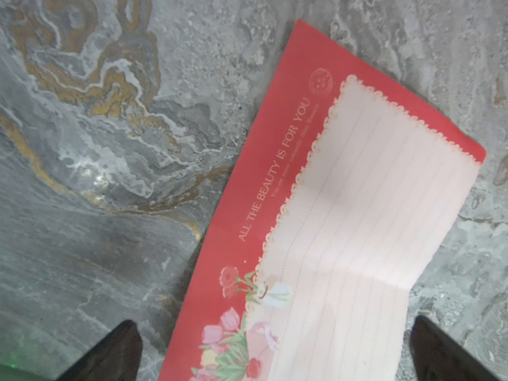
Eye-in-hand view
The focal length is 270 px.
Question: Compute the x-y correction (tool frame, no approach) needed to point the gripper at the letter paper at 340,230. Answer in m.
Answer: 0.032 m to the right and 0.005 m up, roughly.

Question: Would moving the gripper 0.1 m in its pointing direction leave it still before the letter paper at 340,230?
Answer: no

